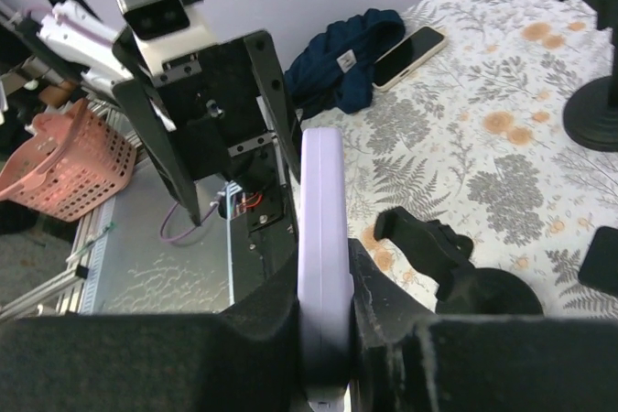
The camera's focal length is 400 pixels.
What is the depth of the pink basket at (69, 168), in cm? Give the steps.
Physical size ≈ 26.0 cm
Edge pixels: (42, 211), (100, 119)
Apparent size = √((100 - 42)² + (211 - 119)²) = 109 px
Depth = focal length × physical size / apparent size = 400 × 26.0 / 109 = 95.4 cm
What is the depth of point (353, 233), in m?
0.576
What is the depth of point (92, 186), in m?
0.922
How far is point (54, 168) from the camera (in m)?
0.856
